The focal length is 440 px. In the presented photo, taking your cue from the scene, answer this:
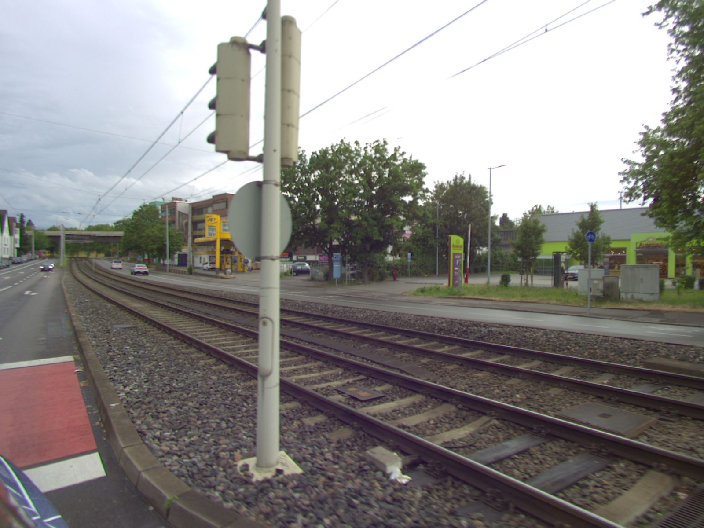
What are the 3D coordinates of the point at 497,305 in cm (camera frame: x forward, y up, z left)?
(1944, -181, -651)

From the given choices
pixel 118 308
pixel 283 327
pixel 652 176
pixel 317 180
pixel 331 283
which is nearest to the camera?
pixel 283 327

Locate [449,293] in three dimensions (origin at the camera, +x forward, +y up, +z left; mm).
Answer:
(24821, -1607, -5567)

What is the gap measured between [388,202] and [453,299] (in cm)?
1418

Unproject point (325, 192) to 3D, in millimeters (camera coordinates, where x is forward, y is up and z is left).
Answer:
(35372, 5592, 2086)

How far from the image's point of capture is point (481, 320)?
13002mm

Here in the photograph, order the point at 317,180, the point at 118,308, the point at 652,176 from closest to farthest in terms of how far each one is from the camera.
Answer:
1. the point at 652,176
2. the point at 118,308
3. the point at 317,180

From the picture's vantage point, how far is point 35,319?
43.8ft

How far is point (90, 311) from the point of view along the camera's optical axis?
14.6 m

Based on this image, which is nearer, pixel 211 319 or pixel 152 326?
pixel 152 326

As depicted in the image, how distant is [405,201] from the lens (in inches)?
1486

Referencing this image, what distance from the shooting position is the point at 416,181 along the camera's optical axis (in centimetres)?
3858

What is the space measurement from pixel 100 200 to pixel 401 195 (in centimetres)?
2449

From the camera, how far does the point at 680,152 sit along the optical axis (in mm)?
15149

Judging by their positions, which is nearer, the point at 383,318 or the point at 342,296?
the point at 383,318

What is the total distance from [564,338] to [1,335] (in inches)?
484

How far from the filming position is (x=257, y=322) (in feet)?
42.9

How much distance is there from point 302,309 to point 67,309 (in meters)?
8.33

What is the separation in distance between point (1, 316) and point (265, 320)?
834cm

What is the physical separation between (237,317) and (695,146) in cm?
1738

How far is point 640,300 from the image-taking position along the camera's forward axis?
60.3 feet

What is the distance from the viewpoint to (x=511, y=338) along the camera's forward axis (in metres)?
9.49

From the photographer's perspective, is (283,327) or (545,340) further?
(283,327)
